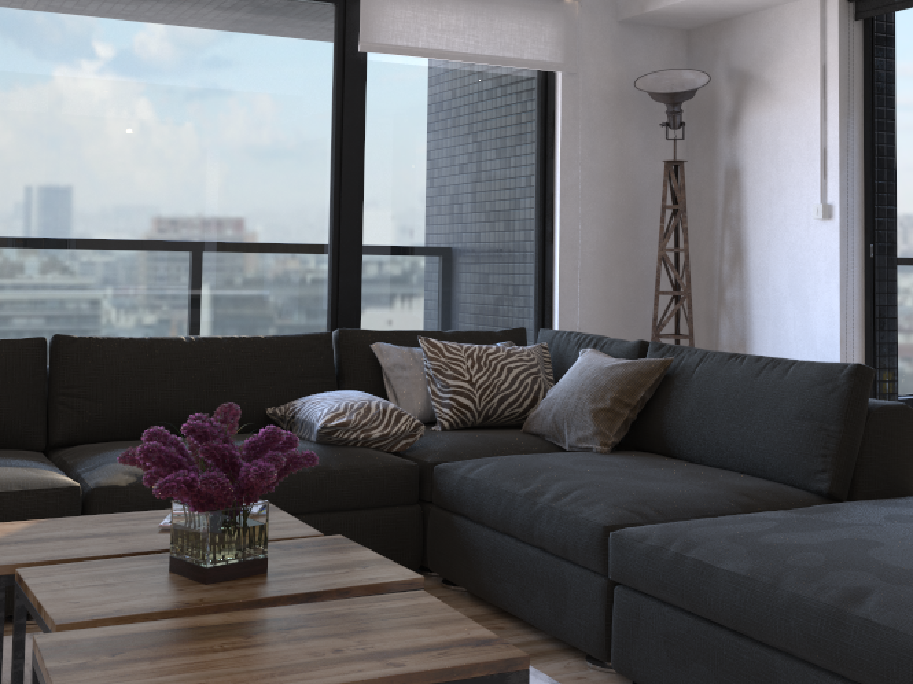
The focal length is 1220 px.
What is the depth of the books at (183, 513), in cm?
274.7
